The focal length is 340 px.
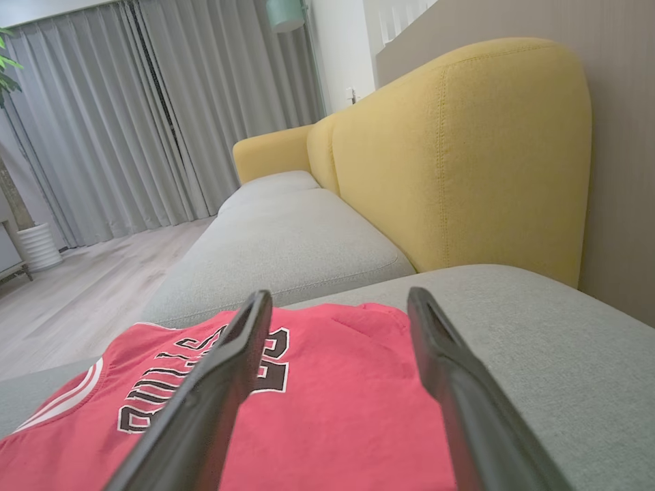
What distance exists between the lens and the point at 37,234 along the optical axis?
9.071ft

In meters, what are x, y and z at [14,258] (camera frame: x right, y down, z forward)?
(-2.304, 0.096, 2.448)

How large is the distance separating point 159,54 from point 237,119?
2.845ft

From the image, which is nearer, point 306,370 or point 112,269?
point 306,370

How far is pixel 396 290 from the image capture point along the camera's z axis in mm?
457

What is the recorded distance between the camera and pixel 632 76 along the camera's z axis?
513 millimetres

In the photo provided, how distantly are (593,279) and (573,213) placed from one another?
6.00 inches

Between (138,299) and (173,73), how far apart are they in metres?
2.52

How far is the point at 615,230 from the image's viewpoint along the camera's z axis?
1.921 feet

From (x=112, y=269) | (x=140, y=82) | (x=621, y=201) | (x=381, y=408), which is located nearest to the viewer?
(x=381, y=408)

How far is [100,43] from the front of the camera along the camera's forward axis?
3146 mm

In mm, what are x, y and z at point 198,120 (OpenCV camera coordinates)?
(-1266, -1230, 3432)

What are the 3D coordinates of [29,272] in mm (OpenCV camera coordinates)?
(-2298, 206, 2566)

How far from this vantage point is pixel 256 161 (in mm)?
2778

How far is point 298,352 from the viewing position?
1.046ft

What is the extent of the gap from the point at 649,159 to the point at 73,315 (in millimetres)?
2192

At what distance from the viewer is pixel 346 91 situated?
238.3 cm

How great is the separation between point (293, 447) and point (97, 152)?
3982mm

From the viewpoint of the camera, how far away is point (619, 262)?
0.59 m

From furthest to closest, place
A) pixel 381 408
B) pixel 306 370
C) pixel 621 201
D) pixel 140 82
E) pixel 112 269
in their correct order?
1. pixel 140 82
2. pixel 112 269
3. pixel 621 201
4. pixel 306 370
5. pixel 381 408

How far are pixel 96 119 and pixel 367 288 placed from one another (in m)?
3.81

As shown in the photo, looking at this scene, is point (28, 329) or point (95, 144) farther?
point (95, 144)

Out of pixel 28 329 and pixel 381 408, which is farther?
pixel 28 329
